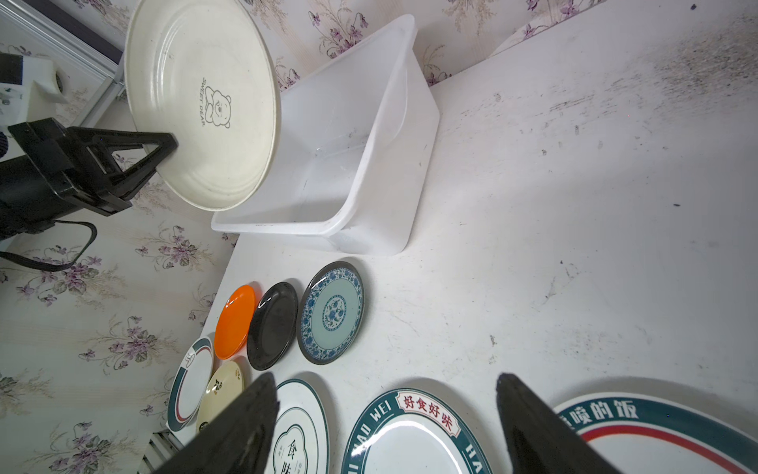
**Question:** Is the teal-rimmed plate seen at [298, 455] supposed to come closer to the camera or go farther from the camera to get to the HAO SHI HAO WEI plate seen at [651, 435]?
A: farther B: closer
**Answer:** B: closer

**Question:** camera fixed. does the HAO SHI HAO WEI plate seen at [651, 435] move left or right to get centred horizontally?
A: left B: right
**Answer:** A: left

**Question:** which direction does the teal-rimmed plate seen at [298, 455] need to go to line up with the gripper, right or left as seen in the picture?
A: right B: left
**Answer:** A: right

